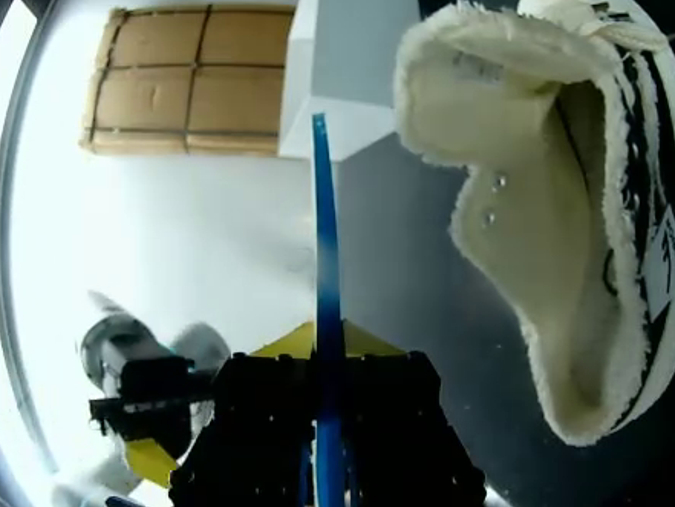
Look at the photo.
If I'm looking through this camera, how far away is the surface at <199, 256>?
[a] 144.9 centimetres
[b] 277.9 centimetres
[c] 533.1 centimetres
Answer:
[a] 144.9 centimetres
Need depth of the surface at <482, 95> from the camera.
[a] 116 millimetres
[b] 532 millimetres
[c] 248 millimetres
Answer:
[a] 116 millimetres
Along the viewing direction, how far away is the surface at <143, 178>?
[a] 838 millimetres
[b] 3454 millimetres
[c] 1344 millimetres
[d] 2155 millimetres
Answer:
[c] 1344 millimetres
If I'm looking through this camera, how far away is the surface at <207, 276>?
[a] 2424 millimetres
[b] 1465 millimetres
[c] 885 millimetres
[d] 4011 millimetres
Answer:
[b] 1465 millimetres
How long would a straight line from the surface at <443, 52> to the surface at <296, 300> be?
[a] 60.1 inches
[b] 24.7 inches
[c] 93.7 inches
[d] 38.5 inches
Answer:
[a] 60.1 inches
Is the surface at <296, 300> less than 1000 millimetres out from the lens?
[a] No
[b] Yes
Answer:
[a] No
